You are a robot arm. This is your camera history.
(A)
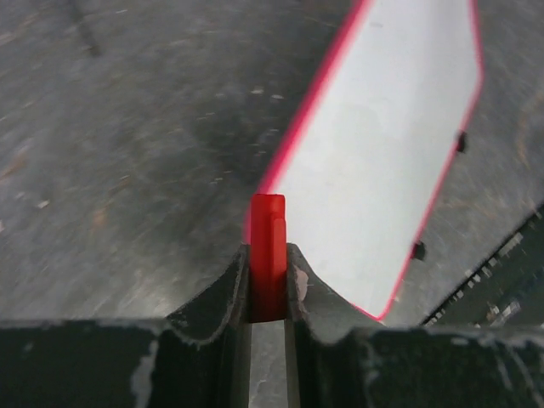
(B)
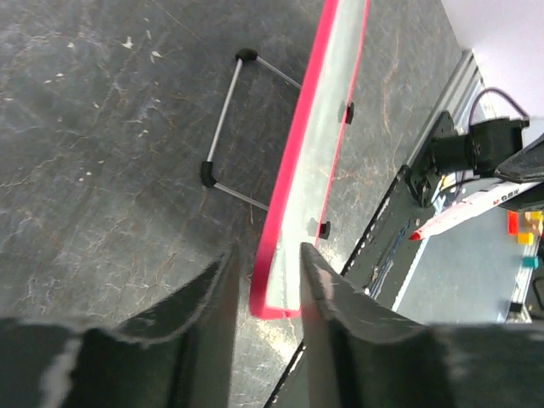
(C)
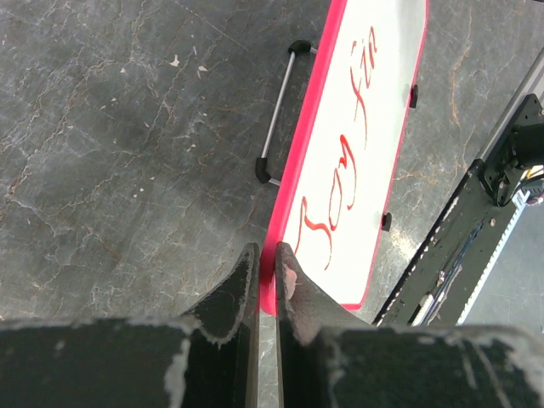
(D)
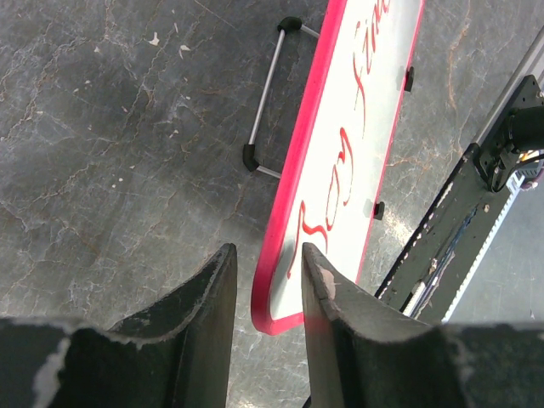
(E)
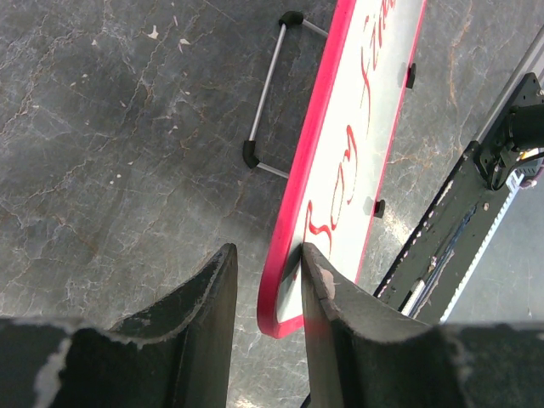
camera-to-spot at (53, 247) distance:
0.266 m
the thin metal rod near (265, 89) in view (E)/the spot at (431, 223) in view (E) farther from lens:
the spot at (431, 223) in view (E)
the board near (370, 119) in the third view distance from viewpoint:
0.258 m
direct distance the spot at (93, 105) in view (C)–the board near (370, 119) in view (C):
0.217 m
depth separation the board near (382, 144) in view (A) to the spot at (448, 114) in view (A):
0.106 m
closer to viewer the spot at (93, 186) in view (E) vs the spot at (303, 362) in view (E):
the spot at (93, 186) in view (E)
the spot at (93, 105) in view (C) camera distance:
0.294 m
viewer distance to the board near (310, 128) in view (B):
0.161 m
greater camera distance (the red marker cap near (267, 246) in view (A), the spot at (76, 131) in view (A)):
the spot at (76, 131) in view (A)
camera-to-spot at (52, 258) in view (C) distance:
0.279 m
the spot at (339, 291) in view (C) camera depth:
0.272 m
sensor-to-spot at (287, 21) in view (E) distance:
0.351 m
